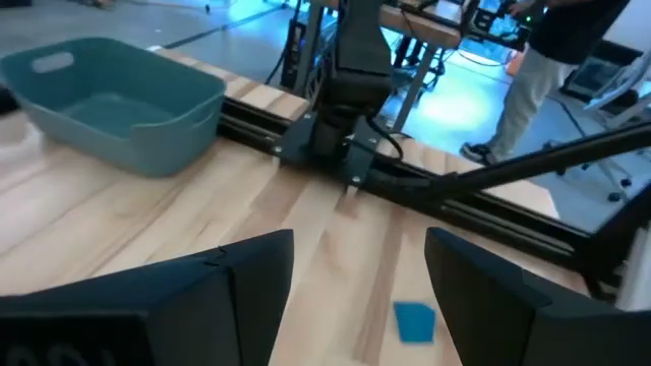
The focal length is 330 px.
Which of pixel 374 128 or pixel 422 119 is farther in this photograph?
pixel 422 119

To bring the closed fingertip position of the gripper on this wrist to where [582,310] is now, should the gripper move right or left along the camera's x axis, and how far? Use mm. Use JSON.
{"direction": "right", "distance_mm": 34}

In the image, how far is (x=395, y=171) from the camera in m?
0.461

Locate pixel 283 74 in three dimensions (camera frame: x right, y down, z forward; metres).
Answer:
(-0.311, -0.768, 2.257)

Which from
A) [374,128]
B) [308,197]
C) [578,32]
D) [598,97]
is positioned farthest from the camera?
[598,97]

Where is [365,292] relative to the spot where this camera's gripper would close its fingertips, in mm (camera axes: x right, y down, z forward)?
(26, 83, 208)

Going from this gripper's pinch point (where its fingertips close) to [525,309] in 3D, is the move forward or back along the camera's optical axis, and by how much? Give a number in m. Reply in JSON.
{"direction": "back", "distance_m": 0.049}

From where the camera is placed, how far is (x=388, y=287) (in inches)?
12.90

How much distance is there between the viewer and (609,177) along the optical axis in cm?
266.4

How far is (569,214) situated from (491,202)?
215.6 centimetres

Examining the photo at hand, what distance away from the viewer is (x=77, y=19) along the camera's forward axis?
2543 millimetres

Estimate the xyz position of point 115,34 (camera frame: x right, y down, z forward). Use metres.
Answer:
(-1.639, -1.174, 2.506)

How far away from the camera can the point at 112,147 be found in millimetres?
338

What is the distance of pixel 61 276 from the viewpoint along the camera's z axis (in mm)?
261

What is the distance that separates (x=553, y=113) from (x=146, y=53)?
4163mm

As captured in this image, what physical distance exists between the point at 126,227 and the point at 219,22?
349.2 centimetres

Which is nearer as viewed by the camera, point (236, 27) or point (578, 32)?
point (578, 32)

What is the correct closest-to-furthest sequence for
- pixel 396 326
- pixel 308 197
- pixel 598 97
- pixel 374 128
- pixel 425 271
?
pixel 396 326, pixel 425 271, pixel 308 197, pixel 374 128, pixel 598 97

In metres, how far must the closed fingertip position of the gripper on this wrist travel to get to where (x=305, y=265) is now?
0.226

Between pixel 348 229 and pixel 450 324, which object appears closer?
pixel 450 324

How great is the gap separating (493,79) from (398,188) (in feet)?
14.334

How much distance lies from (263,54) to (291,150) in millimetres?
2753

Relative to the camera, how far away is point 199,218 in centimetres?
33.9

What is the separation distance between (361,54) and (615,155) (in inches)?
10.94

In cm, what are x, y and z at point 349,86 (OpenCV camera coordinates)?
(2.2, -10.7, 35.3)

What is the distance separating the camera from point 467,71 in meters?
4.091

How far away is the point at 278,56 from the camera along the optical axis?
9.600ft
